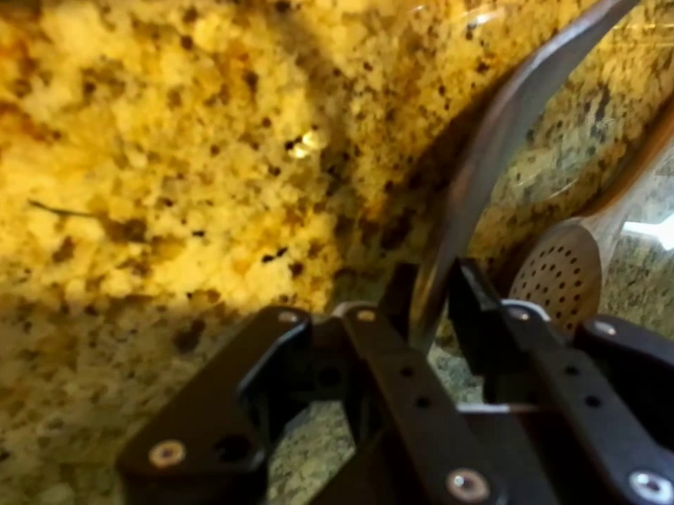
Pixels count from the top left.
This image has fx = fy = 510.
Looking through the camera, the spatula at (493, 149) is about 0.16 m away.
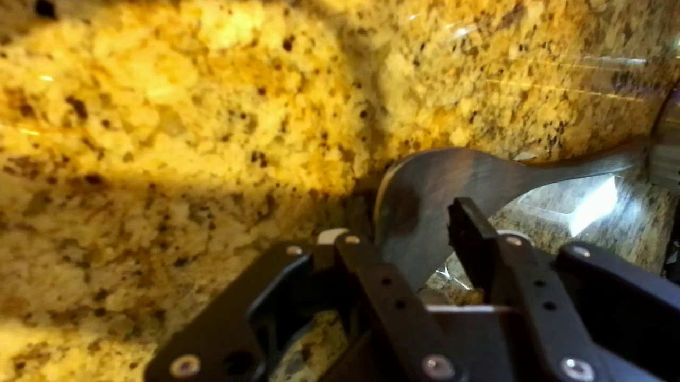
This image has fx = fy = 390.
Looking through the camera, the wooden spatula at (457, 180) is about 0.19 m away.
